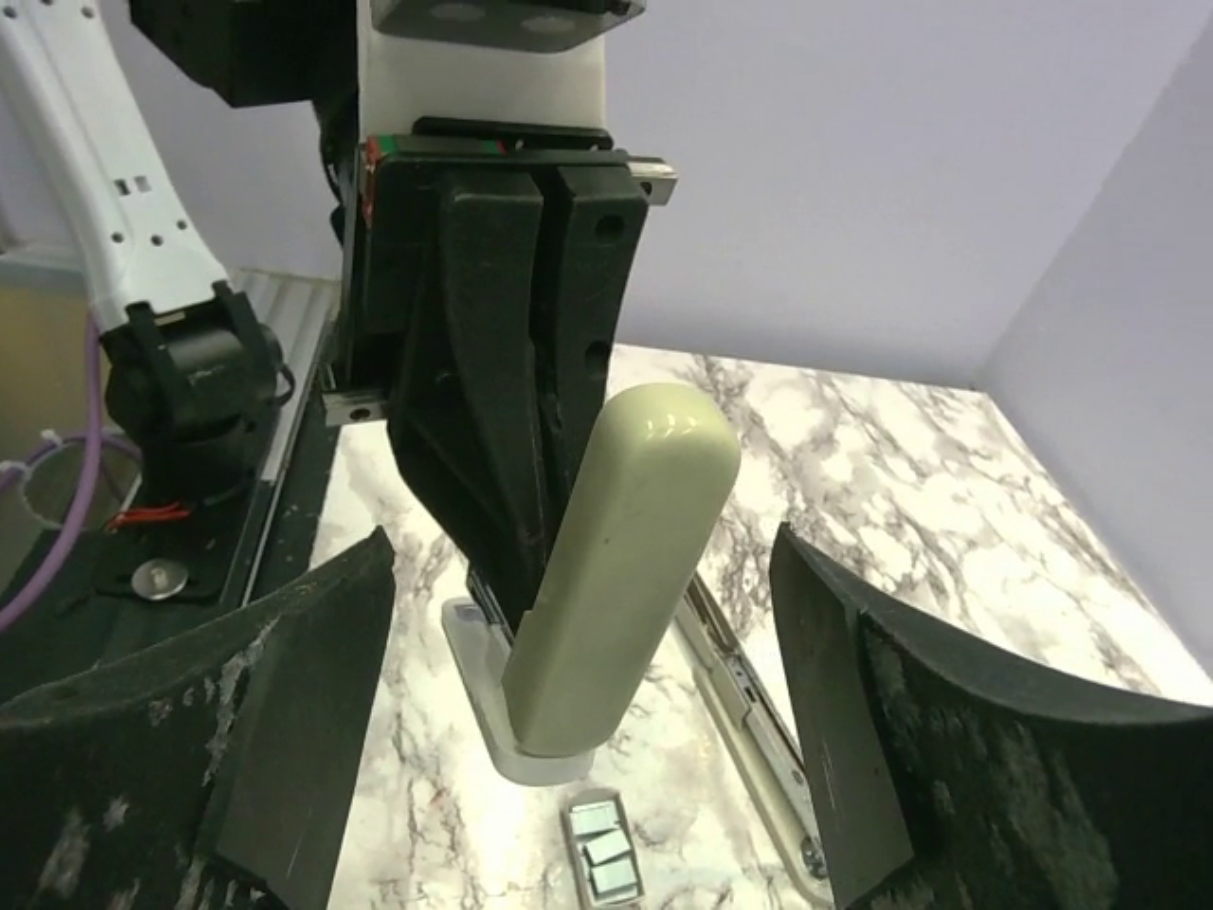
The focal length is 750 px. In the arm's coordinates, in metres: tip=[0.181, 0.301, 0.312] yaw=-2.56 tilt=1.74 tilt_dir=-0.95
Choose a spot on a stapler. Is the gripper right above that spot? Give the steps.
Stapler: at (616, 569)
Going straight down, the gripper lands at: (557, 626)
Offset right in the picture ≈ 0.009 m
Offset up in the picture ≈ 0.003 m
Picture right, in the arm's axes = (cos(yaw), sin(yaw)) = (cos(-2.56), sin(-2.56)) = (-0.836, -0.549)
Picture up, in the arm's axes = (-sin(yaw), cos(yaw)) = (0.549, -0.836)
Move = offset right · picture right + offset up · picture up = 0.009 · (-0.836, -0.549) + 0.003 · (0.549, -0.836) = (-0.006, -0.007) m
New position = tip + move = (0.181, 0.301) + (-0.006, -0.007) = (0.175, 0.294) m
Distance to move = √((-0.006)² + (-0.007)²) = 0.009 m
Lined up (within 0.02 m)? 0.009 < 0.02, so yes
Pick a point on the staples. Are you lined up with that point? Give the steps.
Staples: at (607, 844)
Going straight down, the gripper lands at: (557, 626)
Offset right in the picture ≈ 0.078 m
Offset up in the picture ≈ 0.066 m, ignoring height (the point only appears below the landing spot because of the viewpoint)
Picture right, in the arm's axes = (cos(yaw), sin(yaw)) = (cos(-2.56), sin(-2.56)) = (-0.836, -0.549)
Picture up, in the arm's axes = (-sin(yaw), cos(yaw)) = (0.549, -0.836)
Move = offset right · picture right + offset up · picture up = 0.078 · (-0.836, -0.549) + 0.066 · (0.549, -0.836) = (-0.029, -0.098) m
New position = tip + move = (0.181, 0.301) + (-0.029, -0.098) = (0.152, 0.203) m
Distance to move = √((-0.029)² + (-0.098)²) = 0.102 m
Lined up (within 0.02 m)? 0.102 ≥ 0.02, so no
